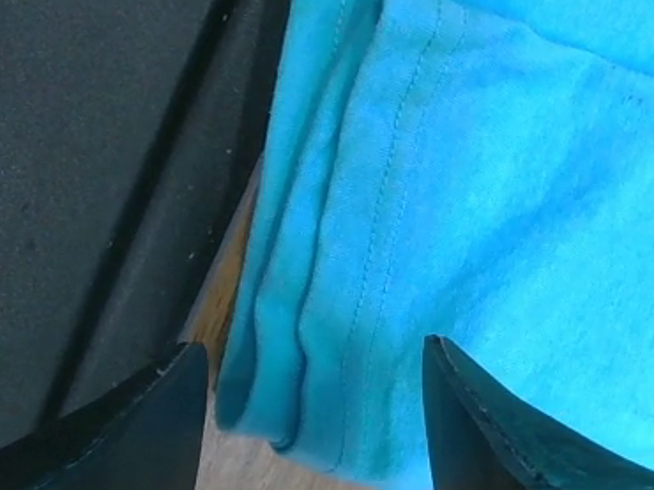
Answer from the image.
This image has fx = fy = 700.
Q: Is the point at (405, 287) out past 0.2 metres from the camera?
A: Nope
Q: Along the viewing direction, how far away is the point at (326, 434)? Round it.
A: Around 0.16 metres.
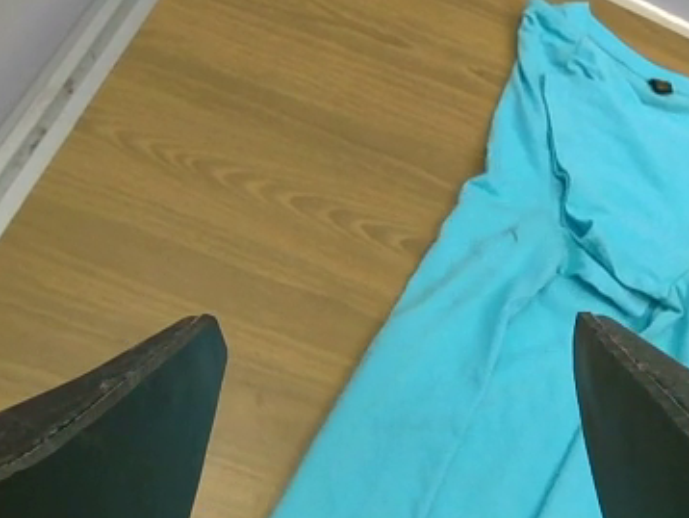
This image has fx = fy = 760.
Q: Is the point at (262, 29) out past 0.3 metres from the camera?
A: Yep
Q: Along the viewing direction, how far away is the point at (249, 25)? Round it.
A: Around 0.55 metres.
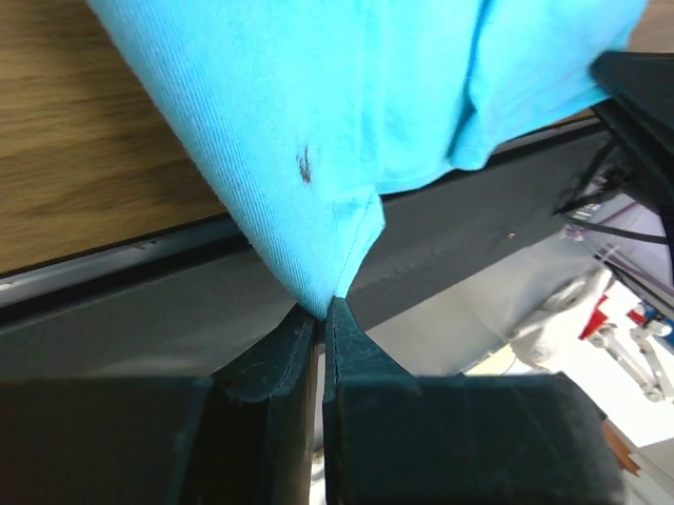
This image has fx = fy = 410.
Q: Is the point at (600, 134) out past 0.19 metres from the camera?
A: Yep
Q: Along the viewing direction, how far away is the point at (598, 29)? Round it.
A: Around 0.18 metres.
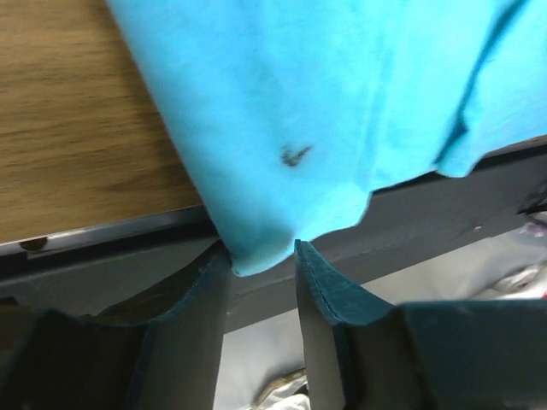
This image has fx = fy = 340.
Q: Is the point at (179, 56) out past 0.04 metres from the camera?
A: Yep
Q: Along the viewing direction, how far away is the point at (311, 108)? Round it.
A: Around 0.11 metres.
